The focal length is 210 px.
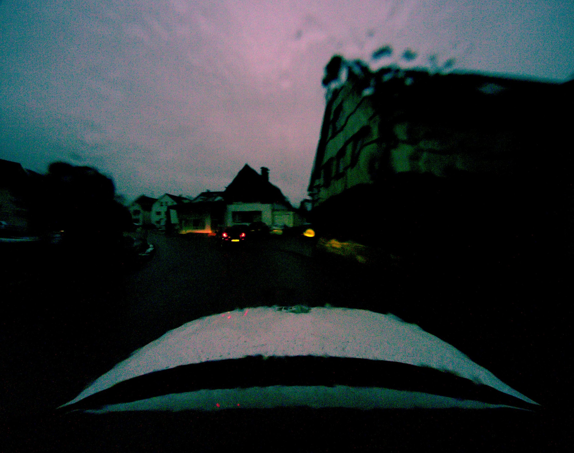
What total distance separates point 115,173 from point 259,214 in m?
20.8

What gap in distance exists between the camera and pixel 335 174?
421 inches

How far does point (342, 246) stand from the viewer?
31.4 ft

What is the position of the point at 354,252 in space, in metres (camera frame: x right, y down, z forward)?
(2.48, 1.05, 8.41)

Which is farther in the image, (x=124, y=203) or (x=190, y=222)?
(x=190, y=222)

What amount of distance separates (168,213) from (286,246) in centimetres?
3115

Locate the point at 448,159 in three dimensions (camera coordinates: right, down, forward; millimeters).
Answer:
(4938, -2039, 6710)

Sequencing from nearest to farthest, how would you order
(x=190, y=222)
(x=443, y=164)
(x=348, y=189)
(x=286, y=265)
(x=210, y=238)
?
(x=443, y=164) → (x=286, y=265) → (x=348, y=189) → (x=210, y=238) → (x=190, y=222)

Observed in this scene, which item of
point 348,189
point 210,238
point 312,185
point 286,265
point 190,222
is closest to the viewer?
point 286,265

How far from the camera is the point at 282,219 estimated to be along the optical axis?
28894 mm

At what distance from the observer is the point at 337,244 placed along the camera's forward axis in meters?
10.2

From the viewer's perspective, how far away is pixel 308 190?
27634 mm

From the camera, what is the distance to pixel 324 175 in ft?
41.5

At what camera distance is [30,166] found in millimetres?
7368

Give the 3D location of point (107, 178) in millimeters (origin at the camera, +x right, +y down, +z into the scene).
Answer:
(-7926, -1997, 9302)

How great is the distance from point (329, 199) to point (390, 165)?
5.11 m

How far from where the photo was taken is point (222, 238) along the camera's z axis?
15.0 meters

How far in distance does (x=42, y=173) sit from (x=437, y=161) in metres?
13.6

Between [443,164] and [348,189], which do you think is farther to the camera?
[348,189]

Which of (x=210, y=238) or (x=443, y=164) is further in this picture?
(x=210, y=238)

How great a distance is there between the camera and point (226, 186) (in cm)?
2977

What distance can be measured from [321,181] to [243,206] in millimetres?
18912

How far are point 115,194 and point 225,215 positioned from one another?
21.6 metres
